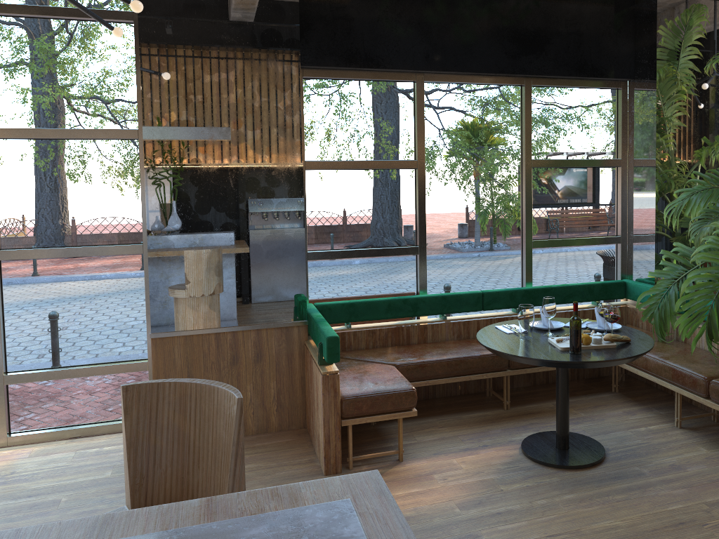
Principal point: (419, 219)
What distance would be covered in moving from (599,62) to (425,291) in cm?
249

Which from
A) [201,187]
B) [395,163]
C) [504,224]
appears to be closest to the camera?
[201,187]

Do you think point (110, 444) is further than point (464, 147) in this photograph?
No

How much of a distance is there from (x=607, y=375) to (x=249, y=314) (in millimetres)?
3180

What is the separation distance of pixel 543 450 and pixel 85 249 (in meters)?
3.38

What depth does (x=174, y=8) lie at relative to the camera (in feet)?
13.3

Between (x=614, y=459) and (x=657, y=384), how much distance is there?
1.51 meters

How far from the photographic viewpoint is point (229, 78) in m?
4.19

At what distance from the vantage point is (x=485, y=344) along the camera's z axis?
12.5ft

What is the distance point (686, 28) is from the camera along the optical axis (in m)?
5.31

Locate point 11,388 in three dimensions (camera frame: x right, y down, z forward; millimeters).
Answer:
(-2797, 1160, 4283)

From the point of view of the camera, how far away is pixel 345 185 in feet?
16.1

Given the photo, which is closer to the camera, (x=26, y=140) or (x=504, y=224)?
(x=26, y=140)

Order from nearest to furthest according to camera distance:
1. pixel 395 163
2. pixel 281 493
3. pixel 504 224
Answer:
pixel 281 493
pixel 395 163
pixel 504 224

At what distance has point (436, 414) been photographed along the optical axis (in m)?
4.70

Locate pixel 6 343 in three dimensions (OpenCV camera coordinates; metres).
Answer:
(-2.82, 0.85, 4.26)

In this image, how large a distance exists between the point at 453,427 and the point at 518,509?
1.16 m

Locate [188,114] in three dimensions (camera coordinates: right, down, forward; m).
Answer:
(-1.53, -0.70, 4.13)

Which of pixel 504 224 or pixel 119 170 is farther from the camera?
pixel 504 224

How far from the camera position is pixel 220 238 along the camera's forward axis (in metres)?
4.23

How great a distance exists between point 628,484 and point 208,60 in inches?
146

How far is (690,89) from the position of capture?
5.36 m

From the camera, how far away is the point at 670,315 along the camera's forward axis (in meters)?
4.84
